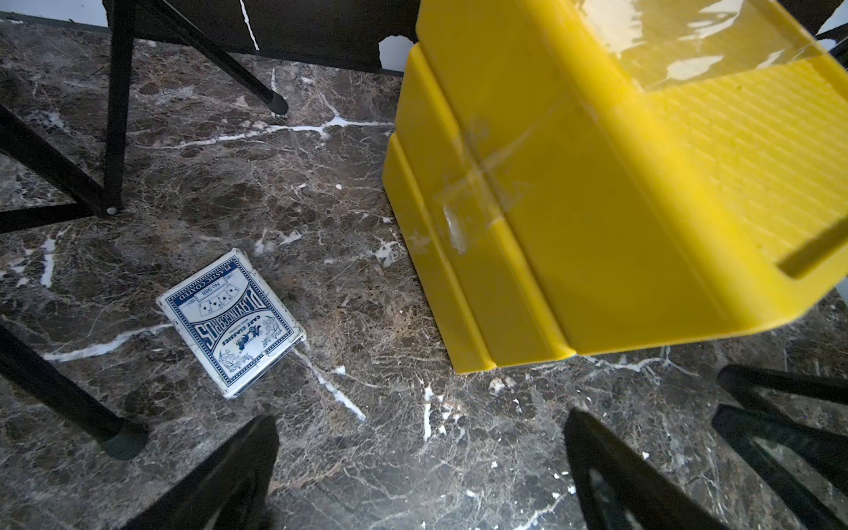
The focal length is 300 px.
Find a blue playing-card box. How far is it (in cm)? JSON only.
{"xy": [231, 328], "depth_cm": 22.8}
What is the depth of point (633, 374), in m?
0.318
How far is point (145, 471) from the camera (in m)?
0.200
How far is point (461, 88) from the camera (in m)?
0.161
